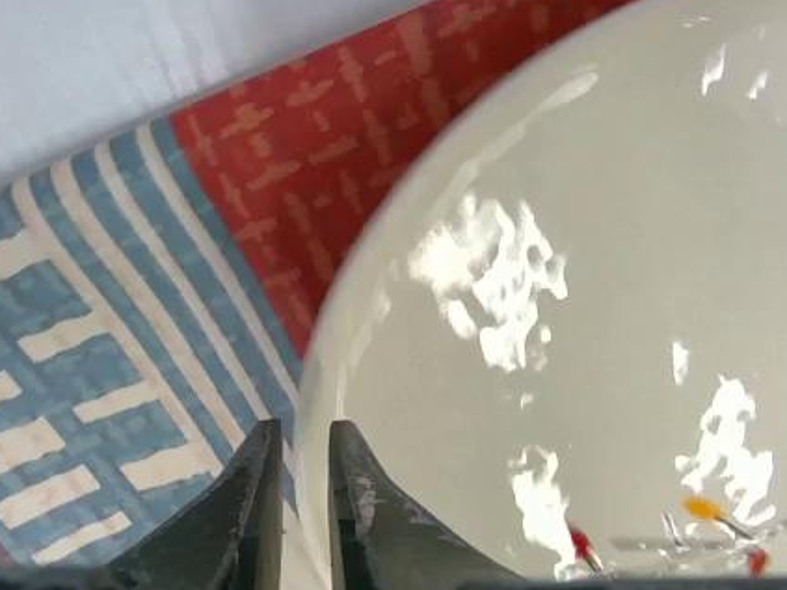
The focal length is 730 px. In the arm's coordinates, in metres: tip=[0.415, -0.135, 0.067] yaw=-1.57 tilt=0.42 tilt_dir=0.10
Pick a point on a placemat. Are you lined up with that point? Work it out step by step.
Placemat: at (53, 354)
Where the gripper would land: (307, 384)
Offset right in the image ≈ -0.068 m
Offset up in the image ≈ -0.004 m
Image right, in the arm's axes = (cos(yaw), sin(yaw)) = (cos(-1.57), sin(-1.57)) = (0.001, -1.000)
Image up, in the arm's axes = (-sin(yaw), cos(yaw)) = (1.000, 0.001)
Move = offset right * image right + offset up * image up = -0.068 * (0.001, -1.000) + (-0.004) * (1.000, 0.001) = (-0.004, 0.068) m
Target = tip + move = (0.415, -0.135) + (-0.004, 0.068) = (0.411, -0.067) m
Distance to move = sqrt((-0.004)^2 + 0.068^2) = 0.068 m
Lined up (within 0.02 m)? 0.068 >= 0.02, so no
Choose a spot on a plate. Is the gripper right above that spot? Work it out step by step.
Plate: at (611, 317)
Where the gripper would land: (307, 384)
Offset right in the image ≈ 0.072 m
Offset up in the image ≈ 0.011 m
Image right, in the arm's axes = (cos(yaw), sin(yaw)) = (cos(-1.57), sin(-1.57)) = (0.001, -1.000)
Image up, in the arm's axes = (-sin(yaw), cos(yaw)) = (1.000, 0.001)
Move = offset right * image right + offset up * image up = 0.072 * (0.001, -1.000) + 0.011 * (1.000, 0.001) = (0.011, -0.072) m
Target = tip + move = (0.415, -0.135) + (0.011, -0.072) = (0.426, -0.207) m
Distance to move = sqrt(0.011^2 + (-0.072)^2) = 0.073 m
Lined up (within 0.02 m)? 0.073 >= 0.02, so no
